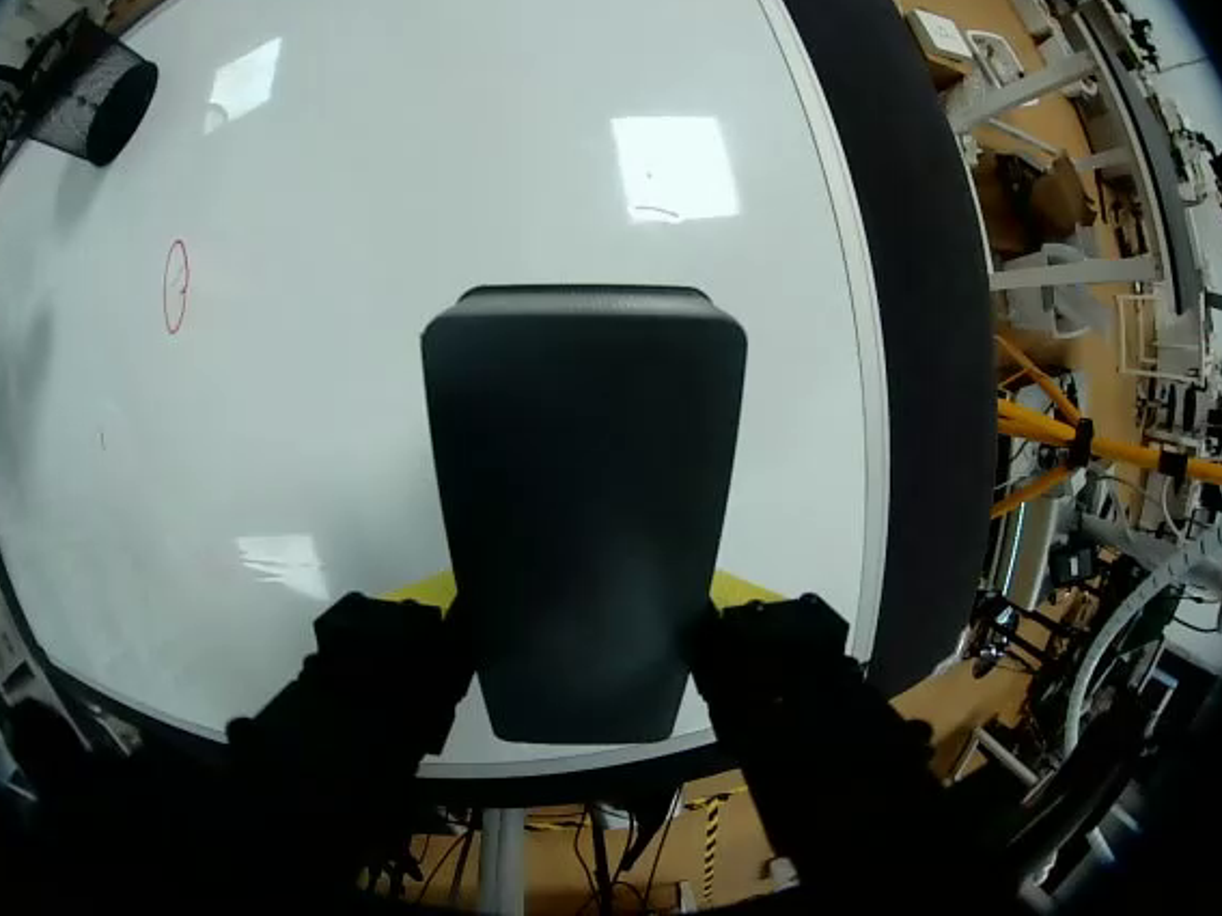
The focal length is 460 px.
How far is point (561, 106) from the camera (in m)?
0.167
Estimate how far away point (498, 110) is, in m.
0.166
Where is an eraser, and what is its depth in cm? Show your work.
Pixel: (585, 507)
Edges: (442, 515), (723, 515)
Span in the image = 723 - 442 = 281 px
True span ≈ 4.9 cm
Distance = focal length * true span / span in the image = 460 * 4.9 / 281 = 8.0 cm
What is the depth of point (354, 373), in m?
0.174
